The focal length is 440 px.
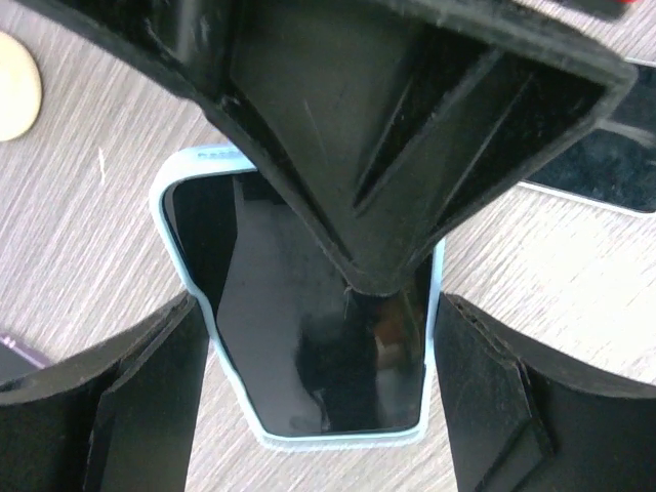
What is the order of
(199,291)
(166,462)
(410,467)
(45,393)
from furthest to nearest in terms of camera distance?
(410,467), (199,291), (166,462), (45,393)

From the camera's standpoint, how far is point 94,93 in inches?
12.26

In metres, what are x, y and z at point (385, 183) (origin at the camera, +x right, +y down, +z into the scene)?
(0.011, -0.012, 0.087)

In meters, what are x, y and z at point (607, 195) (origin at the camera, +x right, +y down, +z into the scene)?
(0.141, -0.026, 0.220)

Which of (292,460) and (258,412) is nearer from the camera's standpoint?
(258,412)

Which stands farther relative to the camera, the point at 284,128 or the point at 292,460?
the point at 292,460

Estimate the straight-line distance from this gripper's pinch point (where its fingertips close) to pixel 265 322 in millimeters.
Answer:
21

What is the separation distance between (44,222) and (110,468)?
1.066ft

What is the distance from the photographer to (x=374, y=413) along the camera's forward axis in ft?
0.60

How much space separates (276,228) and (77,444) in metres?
0.07

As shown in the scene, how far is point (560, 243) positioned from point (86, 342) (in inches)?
13.46

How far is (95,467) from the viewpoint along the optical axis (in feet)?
0.24

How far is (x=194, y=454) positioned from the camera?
33.1 centimetres

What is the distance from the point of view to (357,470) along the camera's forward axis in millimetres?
295

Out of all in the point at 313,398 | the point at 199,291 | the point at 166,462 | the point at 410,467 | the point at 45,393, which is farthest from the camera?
the point at 410,467

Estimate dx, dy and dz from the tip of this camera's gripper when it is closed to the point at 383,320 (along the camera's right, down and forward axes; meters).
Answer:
(0.019, 0.005, -0.008)

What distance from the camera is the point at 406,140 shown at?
0.08 meters

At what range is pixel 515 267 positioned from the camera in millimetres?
248

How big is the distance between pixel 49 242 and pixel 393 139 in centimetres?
34.8

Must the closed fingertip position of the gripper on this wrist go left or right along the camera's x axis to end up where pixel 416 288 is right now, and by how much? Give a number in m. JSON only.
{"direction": "right", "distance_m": 0.027}

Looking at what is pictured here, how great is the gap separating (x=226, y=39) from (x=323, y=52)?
0.050ft

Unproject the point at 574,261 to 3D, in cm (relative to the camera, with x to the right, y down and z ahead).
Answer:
(13.5, 0.9, 23.9)

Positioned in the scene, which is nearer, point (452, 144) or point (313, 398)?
point (452, 144)

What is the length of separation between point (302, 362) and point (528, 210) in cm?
15.9

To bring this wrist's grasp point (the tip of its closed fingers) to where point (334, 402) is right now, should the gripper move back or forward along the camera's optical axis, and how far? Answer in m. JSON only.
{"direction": "forward", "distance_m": 0.028}

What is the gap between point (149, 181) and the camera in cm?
30.9

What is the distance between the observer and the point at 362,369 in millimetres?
161
